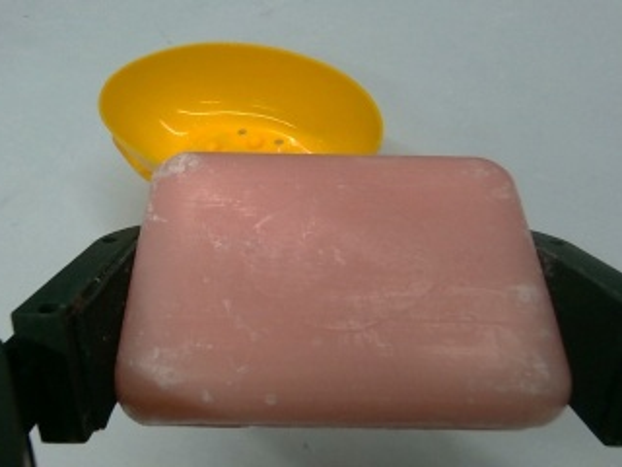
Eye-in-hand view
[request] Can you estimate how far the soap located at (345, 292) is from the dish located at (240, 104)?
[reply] Approximately 15.4 centimetres
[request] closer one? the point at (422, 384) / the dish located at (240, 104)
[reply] The point at (422, 384)
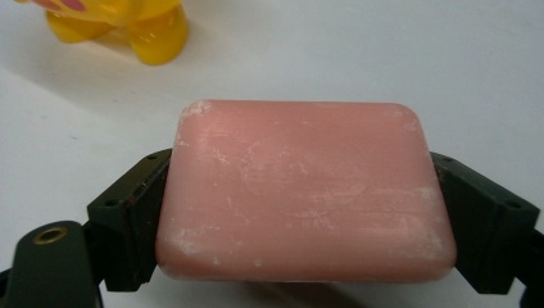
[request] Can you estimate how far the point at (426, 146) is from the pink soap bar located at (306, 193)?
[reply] Approximately 3.9 centimetres
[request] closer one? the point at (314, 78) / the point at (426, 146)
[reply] The point at (426, 146)
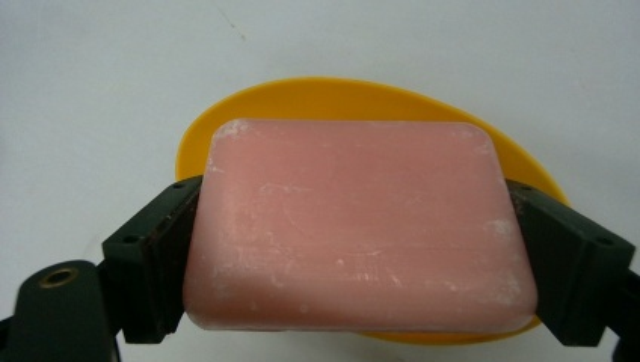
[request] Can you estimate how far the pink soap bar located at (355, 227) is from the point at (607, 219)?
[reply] Approximately 12.8 centimetres
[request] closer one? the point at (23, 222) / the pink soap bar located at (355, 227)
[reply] The pink soap bar located at (355, 227)
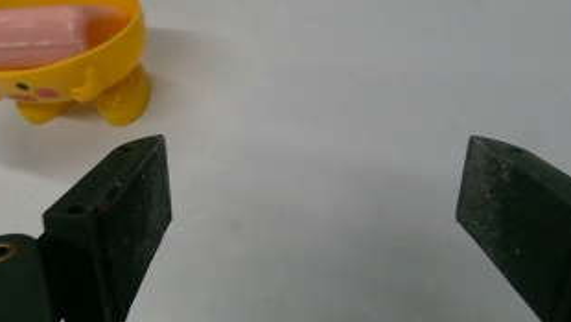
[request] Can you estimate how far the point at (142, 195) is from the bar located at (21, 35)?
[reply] Approximately 14.9 centimetres
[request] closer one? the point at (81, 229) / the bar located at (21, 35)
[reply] The point at (81, 229)
